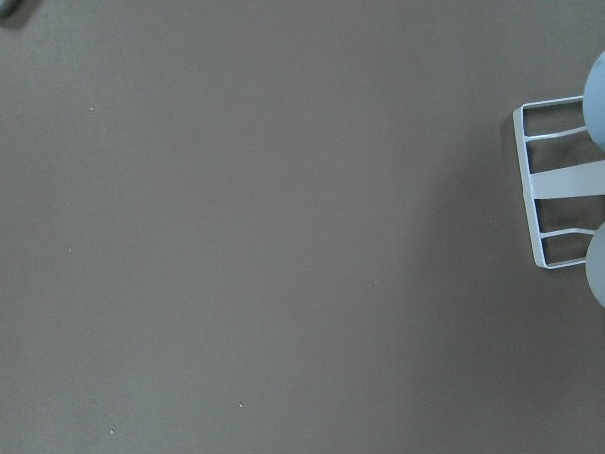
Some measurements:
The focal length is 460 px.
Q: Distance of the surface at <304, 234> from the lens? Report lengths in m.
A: 0.375
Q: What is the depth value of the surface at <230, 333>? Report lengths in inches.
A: 14.8
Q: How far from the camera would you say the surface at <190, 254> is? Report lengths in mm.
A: 376
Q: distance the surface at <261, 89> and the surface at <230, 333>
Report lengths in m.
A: 0.202
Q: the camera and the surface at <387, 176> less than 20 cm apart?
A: no
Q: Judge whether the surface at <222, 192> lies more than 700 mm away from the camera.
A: no
